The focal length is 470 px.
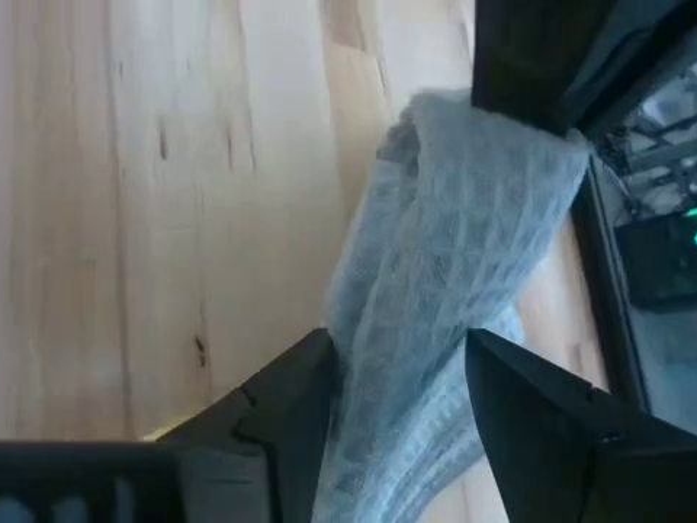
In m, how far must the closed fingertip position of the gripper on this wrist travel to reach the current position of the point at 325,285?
0.097

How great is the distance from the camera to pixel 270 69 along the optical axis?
0.692 ft

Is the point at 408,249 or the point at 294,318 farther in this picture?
the point at 294,318

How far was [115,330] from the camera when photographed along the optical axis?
0.490 feet

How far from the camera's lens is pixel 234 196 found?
0.186 m

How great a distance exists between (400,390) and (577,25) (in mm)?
77

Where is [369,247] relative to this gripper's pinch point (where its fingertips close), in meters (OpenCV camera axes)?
(-0.008, -0.022, -0.012)

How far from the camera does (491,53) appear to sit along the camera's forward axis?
0.334 ft

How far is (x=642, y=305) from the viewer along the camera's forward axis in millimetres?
2389

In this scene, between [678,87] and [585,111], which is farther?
[678,87]

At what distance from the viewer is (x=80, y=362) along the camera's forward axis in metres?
0.142

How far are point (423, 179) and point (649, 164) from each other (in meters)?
3.206

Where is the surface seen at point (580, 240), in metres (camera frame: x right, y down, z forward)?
(0.178, -0.016, 0.358)

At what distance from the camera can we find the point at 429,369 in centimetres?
10.0

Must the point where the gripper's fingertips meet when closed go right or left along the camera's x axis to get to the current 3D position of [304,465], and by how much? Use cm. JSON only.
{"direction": "left", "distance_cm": 1.9}

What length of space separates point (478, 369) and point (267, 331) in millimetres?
105

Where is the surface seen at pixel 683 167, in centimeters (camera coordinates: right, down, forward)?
(190.7, -53.4, 262.5)

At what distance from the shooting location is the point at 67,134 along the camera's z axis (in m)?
0.153

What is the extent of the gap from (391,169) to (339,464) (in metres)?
0.064

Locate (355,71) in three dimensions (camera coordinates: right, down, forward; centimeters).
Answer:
(0.3, -9.9, 24.5)

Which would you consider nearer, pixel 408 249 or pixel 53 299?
pixel 408 249

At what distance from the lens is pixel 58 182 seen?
149mm

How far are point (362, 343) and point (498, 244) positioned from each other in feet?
0.111

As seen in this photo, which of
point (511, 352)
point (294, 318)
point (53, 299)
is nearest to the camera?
point (511, 352)

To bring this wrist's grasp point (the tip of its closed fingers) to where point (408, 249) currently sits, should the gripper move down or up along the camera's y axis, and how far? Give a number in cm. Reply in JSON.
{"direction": "up", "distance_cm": 2.1}

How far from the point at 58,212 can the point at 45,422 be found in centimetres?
6.2

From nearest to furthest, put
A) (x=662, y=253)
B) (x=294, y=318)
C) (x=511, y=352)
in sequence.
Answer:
1. (x=511, y=352)
2. (x=294, y=318)
3. (x=662, y=253)
